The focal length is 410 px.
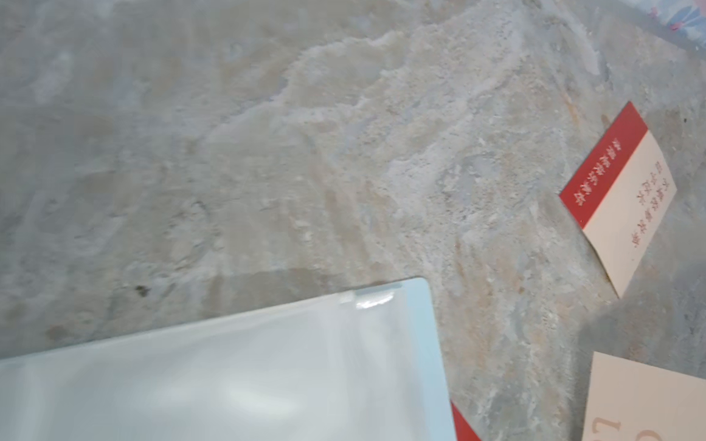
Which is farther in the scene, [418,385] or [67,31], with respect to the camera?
[418,385]

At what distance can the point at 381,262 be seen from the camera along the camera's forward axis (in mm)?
213

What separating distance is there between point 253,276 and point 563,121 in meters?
0.251

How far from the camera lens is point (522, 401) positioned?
0.234 meters

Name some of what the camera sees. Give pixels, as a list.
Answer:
- red band (604,164)

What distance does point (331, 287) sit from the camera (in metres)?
0.199

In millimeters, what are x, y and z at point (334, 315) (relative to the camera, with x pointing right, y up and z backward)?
(-8, -43, -197)

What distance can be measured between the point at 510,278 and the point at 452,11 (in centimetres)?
16.9

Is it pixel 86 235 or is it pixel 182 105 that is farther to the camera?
pixel 182 105

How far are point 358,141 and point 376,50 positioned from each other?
0.055 metres

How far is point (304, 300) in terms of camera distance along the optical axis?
0.193m

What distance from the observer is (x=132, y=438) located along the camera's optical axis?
0.158 metres

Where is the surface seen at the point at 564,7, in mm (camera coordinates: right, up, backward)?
(175, 164, -323)

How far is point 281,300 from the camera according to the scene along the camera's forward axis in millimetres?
188

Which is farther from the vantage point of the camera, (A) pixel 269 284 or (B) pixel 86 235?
(A) pixel 269 284

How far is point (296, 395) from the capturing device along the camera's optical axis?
183 millimetres

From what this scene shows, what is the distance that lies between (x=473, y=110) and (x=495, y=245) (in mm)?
83

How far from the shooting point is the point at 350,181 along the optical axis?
214 millimetres
